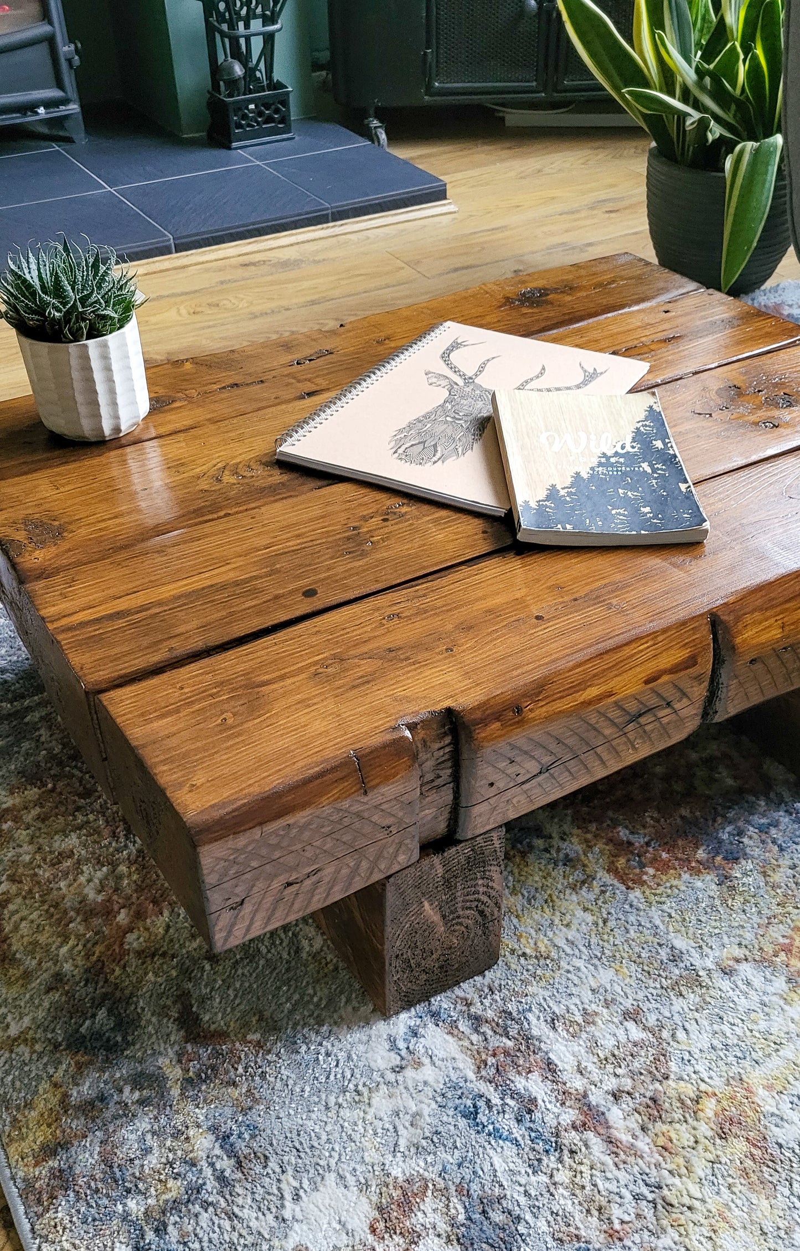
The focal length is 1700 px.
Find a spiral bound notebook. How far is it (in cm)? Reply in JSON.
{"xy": [443, 412], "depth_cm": 136.4}
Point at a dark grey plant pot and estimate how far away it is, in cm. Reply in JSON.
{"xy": [704, 223], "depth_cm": 214.5}
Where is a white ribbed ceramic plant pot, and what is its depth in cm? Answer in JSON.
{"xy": [89, 384], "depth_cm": 133.2}
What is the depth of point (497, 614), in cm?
116.4
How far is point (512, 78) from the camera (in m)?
2.894
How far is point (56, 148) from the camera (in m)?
2.863
